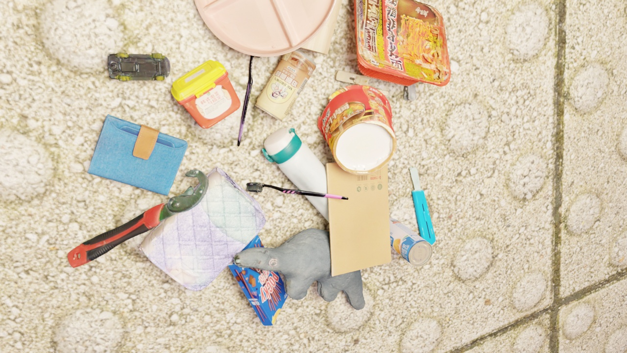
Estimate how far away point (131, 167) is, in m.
0.713
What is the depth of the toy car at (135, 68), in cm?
69.4
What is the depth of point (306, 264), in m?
0.825
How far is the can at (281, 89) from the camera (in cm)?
76.9
